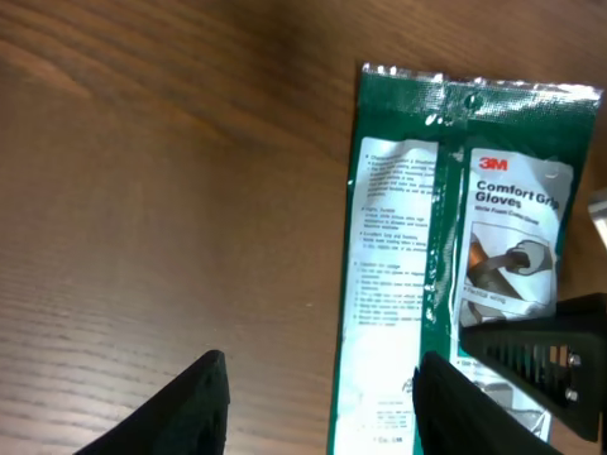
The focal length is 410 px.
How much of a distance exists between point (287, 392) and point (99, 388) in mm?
105

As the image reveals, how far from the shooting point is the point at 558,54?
0.32 metres

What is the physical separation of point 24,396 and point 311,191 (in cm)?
19.0

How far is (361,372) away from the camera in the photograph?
26.2 centimetres

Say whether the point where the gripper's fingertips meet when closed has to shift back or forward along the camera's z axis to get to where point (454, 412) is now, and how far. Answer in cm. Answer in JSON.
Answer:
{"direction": "back", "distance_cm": 2.7}

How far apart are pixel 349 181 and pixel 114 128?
141 millimetres

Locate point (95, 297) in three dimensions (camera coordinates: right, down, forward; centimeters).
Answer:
(-11.2, 3.8, 22.5)

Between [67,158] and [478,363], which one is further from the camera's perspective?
[478,363]

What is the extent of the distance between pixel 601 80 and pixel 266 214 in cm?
30.2

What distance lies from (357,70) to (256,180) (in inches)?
3.99

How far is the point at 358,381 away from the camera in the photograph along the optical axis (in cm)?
26.2

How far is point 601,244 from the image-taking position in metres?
0.32

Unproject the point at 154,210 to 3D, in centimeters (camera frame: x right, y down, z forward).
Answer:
(-8.4, -1.0, 23.5)

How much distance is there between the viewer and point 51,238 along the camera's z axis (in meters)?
0.22

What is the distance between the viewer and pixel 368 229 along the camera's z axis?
0.866ft

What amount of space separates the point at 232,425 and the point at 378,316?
11.0 cm

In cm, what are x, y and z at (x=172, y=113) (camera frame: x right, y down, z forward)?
(-7.5, -6.6, 23.9)

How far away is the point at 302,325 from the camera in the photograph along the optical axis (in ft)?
0.83

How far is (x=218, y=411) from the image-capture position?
91 mm

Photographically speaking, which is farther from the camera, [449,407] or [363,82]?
[363,82]

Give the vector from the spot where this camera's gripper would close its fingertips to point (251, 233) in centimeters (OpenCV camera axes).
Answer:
(-3.4, -3.0, 15.3)

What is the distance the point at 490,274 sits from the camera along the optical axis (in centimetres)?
24.3

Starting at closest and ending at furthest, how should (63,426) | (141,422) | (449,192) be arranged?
(141,422), (63,426), (449,192)

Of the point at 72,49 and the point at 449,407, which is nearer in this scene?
the point at 449,407

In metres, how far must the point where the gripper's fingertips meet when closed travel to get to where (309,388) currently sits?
0.17

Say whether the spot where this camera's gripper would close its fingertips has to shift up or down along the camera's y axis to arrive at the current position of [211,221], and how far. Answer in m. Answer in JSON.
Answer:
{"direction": "up", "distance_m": 0.037}

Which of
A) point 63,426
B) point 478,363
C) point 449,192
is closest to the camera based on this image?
point 63,426
